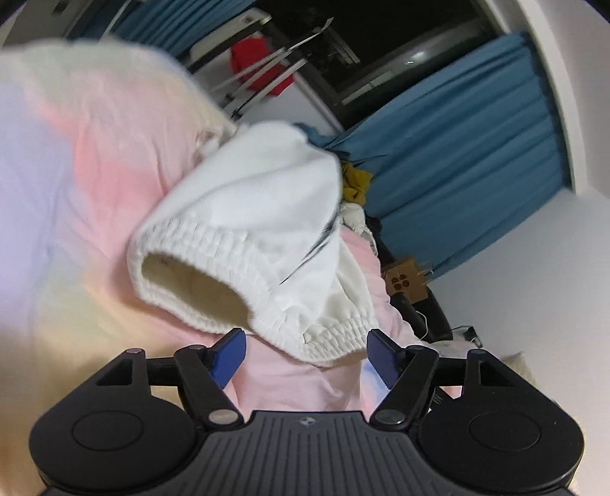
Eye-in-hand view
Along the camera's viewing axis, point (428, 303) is 180.7 centimetres out.
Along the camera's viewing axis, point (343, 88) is 150.8 centimetres out.
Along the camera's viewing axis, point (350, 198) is 130.5 centimetres out.
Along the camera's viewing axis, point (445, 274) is 219.8 centimetres out.
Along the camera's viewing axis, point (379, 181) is 169.6 centimetres out.
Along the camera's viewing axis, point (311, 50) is 103.6 centimetres out.
